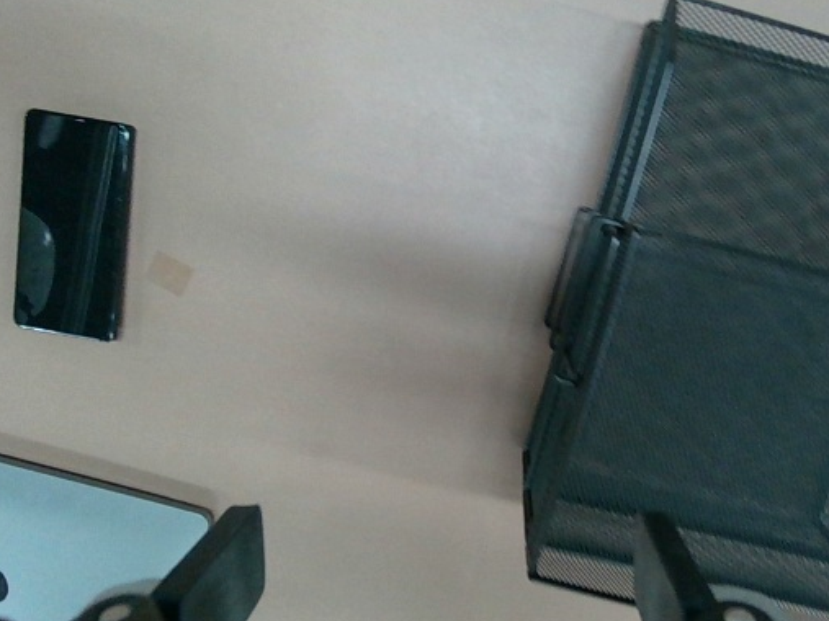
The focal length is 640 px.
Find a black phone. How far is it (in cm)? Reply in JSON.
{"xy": [76, 188], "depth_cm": 44.3}
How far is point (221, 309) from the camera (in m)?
0.469
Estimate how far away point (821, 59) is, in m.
0.436
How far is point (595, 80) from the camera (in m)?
0.440
